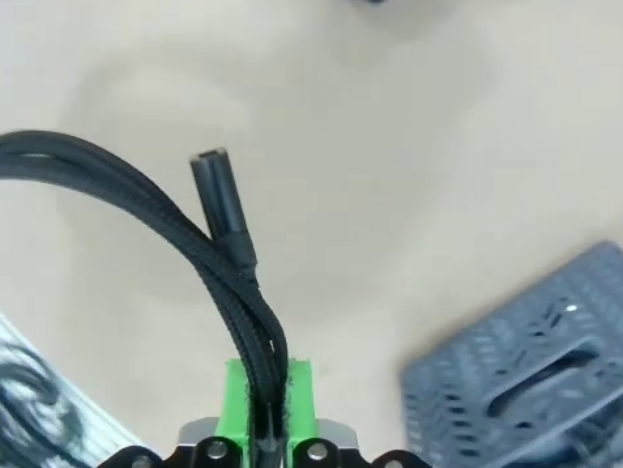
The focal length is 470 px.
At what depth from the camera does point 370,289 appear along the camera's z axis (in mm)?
321

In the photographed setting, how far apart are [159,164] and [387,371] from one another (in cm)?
22.3

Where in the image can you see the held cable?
(259,334)

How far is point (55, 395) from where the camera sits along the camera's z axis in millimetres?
365

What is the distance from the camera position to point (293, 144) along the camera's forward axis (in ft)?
0.921

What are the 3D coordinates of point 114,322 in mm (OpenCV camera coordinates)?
(-148, 63, 330)

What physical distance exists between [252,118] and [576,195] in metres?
0.221

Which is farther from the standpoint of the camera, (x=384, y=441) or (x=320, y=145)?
(x=384, y=441)

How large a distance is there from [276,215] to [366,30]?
0.125 m

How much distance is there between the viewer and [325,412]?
367 millimetres

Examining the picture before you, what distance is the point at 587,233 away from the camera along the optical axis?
30.5cm

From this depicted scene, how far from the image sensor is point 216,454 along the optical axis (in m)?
0.094

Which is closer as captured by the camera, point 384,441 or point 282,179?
point 282,179

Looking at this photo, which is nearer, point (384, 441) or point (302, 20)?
point (302, 20)

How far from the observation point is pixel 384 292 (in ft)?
1.055

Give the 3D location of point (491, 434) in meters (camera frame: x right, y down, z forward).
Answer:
(0.102, 0.113, 0.240)

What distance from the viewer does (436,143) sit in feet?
0.921

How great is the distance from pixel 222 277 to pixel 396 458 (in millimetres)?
65
